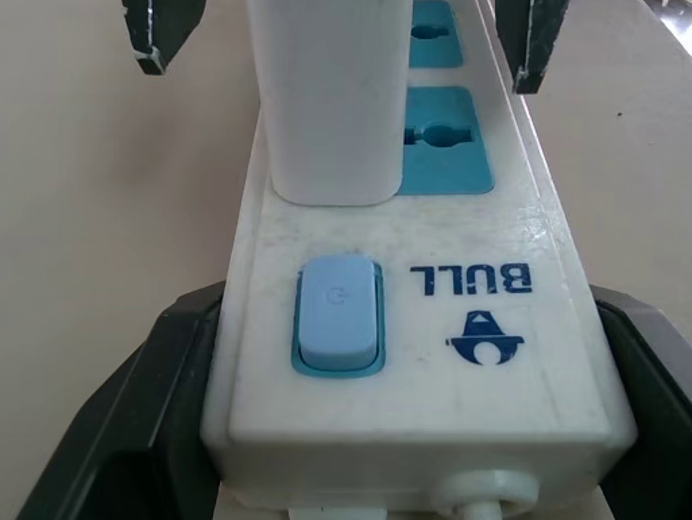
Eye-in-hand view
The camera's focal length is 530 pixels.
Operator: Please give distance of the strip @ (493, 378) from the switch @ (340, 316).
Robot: 2.2 cm
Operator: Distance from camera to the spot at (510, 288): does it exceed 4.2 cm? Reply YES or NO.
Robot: YES
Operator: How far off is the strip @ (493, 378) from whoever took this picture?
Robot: 7.1 cm
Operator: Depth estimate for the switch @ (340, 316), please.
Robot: 7.4 cm
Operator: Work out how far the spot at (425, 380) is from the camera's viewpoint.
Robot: 7.1 cm
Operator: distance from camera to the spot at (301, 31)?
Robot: 7.0 cm
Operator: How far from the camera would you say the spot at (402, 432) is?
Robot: 6.7 cm
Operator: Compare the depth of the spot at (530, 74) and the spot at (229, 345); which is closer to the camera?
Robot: The spot at (229, 345)
